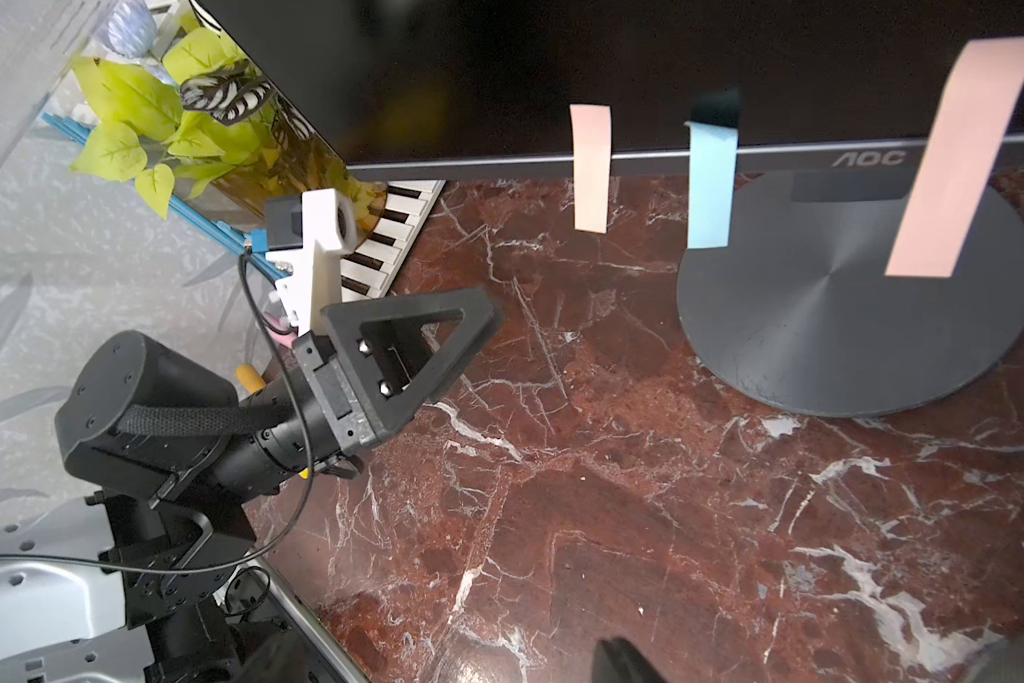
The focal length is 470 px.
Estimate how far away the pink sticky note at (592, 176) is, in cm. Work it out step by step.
Actual size ≈ 7.1 cm
Edge pixels: (590, 105), (595, 232)
Size in the image = √((595 − 590)² + (232 − 105)²) = 127 px
Depth = focal length × actual size / size in the image = 470 × 7.1 / 127 = 26.3 cm
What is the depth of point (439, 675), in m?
0.393
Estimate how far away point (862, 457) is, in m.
0.304
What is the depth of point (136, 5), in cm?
36.3
